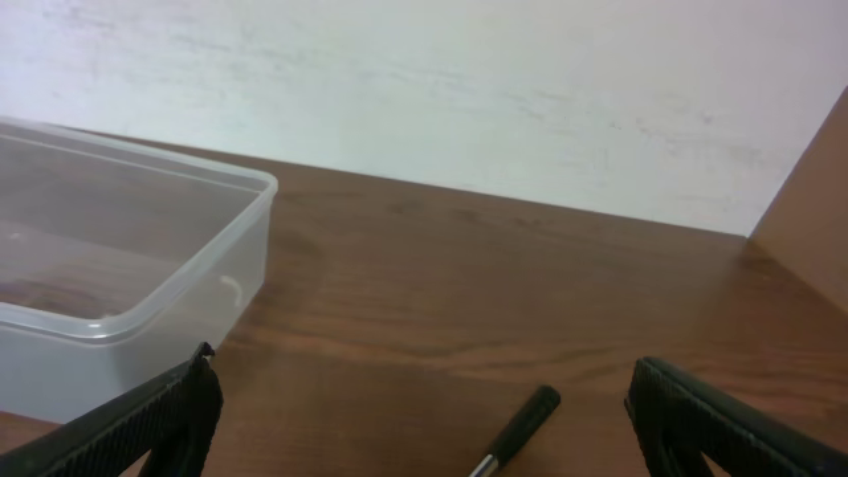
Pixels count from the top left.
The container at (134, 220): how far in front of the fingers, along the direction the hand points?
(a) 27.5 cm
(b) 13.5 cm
a
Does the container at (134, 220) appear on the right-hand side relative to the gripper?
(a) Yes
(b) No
b
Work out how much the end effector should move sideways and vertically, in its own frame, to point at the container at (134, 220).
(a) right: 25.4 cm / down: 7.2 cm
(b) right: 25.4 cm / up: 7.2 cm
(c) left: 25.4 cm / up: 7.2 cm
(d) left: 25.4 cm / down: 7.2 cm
d
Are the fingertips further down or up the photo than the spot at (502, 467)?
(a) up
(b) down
a
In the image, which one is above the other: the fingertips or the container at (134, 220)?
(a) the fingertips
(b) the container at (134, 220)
b
